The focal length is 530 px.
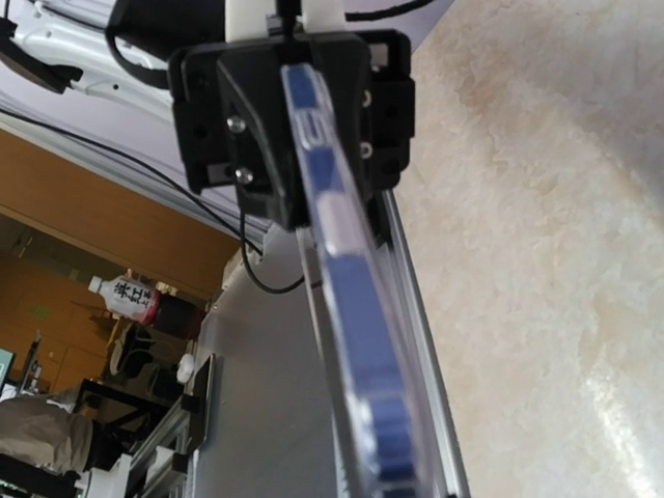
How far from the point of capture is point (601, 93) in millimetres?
348

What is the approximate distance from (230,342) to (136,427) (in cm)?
283.0

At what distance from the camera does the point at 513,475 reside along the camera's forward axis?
0.936 feet

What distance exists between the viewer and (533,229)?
0.358m

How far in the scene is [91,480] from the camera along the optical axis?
917 mm

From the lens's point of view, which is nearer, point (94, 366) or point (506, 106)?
point (506, 106)

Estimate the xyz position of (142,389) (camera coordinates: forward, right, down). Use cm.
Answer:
(365.6, -133.6, 101.6)

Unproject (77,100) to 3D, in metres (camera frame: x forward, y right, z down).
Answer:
(0.720, -0.367, -0.220)

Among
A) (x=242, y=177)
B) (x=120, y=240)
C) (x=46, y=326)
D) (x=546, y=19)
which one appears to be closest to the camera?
(x=242, y=177)

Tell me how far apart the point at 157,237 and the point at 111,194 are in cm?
19.9

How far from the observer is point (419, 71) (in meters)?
0.641

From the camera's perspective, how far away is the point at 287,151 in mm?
151

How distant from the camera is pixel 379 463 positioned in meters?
0.067

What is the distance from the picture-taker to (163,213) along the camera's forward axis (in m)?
1.655

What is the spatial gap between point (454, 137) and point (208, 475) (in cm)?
53.1

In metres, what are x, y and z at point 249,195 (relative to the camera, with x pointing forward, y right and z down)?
(0.195, -0.029, -0.020)

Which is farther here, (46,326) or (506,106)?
(46,326)

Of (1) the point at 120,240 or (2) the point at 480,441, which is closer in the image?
(2) the point at 480,441

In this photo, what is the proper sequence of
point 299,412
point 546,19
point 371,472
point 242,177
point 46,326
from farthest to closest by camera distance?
point 46,326 → point 299,412 → point 546,19 → point 242,177 → point 371,472

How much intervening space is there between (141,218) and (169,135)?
3.078 feet

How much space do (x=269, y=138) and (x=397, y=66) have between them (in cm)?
8.9

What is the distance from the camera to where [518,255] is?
362mm

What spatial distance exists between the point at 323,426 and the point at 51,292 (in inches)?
241.26
